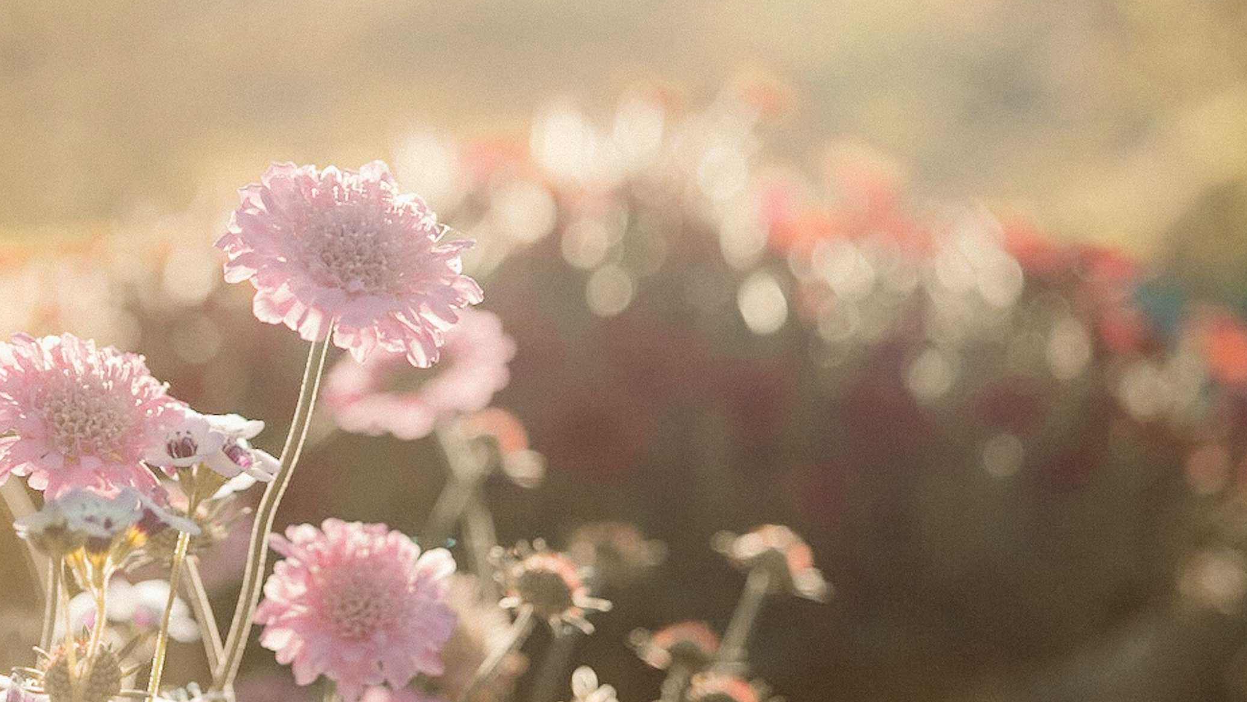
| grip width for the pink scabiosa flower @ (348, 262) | 5.3 centimetres |
